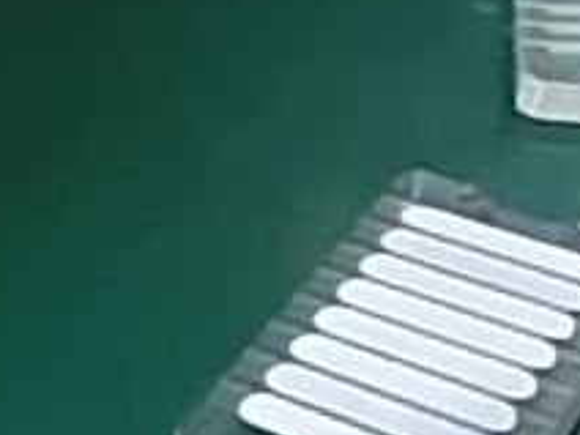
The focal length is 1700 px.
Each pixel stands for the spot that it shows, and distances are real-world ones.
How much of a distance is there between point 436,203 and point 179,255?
0.213 ft

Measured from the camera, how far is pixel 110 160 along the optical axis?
45.1 cm

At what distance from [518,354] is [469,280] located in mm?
29

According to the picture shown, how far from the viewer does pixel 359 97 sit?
1.596ft

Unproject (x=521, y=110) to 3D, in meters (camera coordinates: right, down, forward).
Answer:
(0.064, -0.030, 0.481)

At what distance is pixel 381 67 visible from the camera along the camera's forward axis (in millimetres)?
502

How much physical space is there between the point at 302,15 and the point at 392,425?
194 mm

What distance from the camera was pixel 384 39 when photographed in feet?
1.685

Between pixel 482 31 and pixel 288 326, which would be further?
pixel 482 31

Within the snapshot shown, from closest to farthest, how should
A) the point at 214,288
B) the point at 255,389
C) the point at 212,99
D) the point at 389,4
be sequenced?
the point at 255,389 → the point at 214,288 → the point at 212,99 → the point at 389,4

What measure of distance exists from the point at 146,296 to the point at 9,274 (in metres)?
0.035

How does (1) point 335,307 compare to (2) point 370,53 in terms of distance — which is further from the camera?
(2) point 370,53

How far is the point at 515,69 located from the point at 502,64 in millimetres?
13

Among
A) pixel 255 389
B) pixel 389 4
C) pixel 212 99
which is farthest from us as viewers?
pixel 389 4

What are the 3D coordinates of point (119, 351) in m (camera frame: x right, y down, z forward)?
(-0.040, 0.032, 0.397)

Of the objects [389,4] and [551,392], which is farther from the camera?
[389,4]

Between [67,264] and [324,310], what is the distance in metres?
0.074

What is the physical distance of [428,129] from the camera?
46.8cm

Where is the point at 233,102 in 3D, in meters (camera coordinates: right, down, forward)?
(-0.016, -0.032, 0.476)

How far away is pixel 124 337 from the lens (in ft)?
1.321

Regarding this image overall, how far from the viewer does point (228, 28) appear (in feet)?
1.653

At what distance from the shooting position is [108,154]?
0.452m

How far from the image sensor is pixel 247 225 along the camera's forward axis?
17.22 inches
